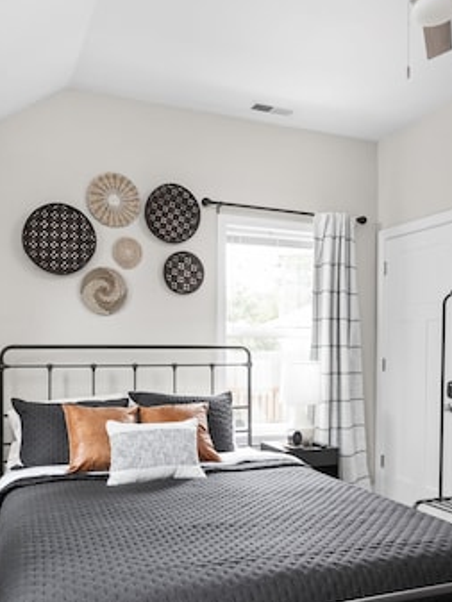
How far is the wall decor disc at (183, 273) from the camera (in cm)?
409.8
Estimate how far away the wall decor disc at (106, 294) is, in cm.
389.8
